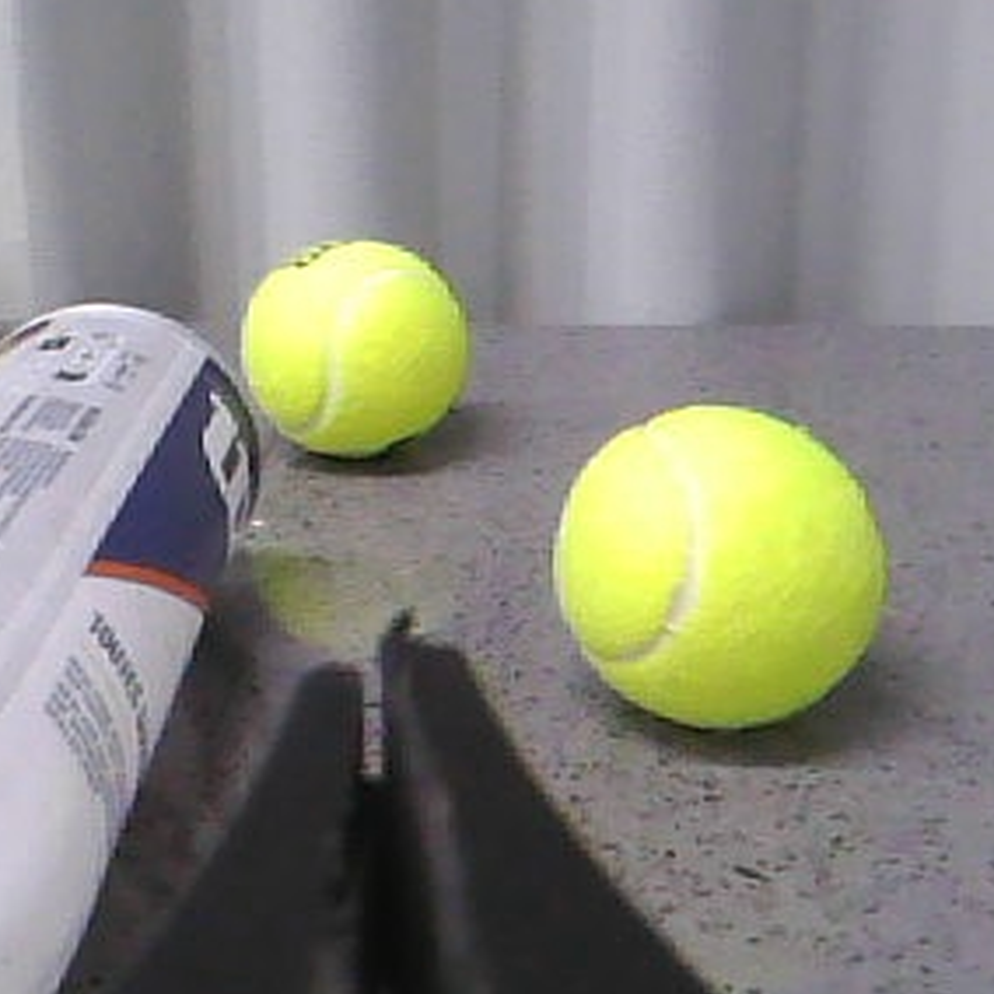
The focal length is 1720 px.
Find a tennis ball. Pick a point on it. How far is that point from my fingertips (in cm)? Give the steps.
Where the fingertips would meet: at (397, 786), depth ≈ 11.7 cm
Tennis ball: at (719, 561), depth ≈ 33.2 cm
Forward = object depth - fingertip depth = 33.2 - 11.7 = 21.5 cm
Right of the fingertips ≈ 6.7 cm
Down from the fingertips ≈ 1.6 cm
Distance = √(forward² + right² + down²) = √(21.5² + 6.7² + 1.6²) = 22.6 cm
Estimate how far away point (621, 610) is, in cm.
34.2
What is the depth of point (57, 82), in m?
0.662
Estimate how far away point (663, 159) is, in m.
0.650
